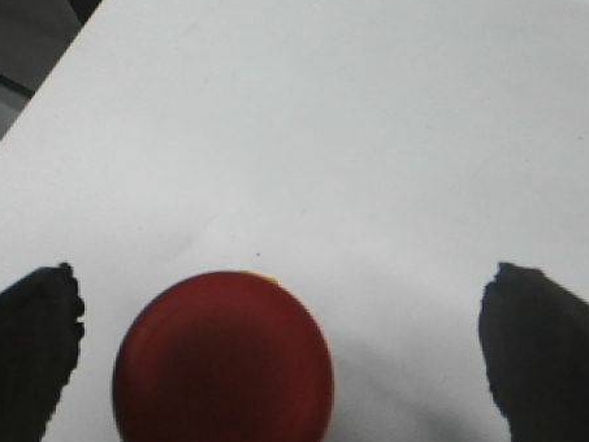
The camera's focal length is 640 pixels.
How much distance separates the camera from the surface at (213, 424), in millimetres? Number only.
110

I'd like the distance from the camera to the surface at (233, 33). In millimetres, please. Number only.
214

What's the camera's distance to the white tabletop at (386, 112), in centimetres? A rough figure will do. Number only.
21

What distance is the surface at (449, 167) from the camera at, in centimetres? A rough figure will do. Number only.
20

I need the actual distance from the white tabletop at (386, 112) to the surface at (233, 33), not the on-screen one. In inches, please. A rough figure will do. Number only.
2

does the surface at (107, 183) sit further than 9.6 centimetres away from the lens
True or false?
True.

